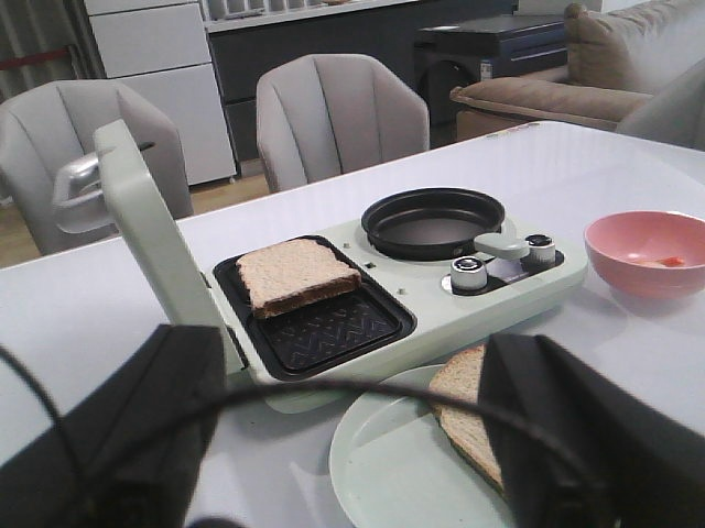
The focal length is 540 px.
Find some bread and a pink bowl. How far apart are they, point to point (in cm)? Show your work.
Bread: at (288, 275), depth ≈ 53.8 cm
Pink bowl: at (628, 242), depth ≈ 61.3 cm
Gap in the image plane ≈ 37.6 cm
Depth gap = 61.3 - 53.8 = 7.5 cm
Total distance = √(gap in the image plane² + depth gap²) = √(37.6² + 7.5²) = 38.3 cm
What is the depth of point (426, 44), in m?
2.459
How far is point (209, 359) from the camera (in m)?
0.098
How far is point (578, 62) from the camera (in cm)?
200.5
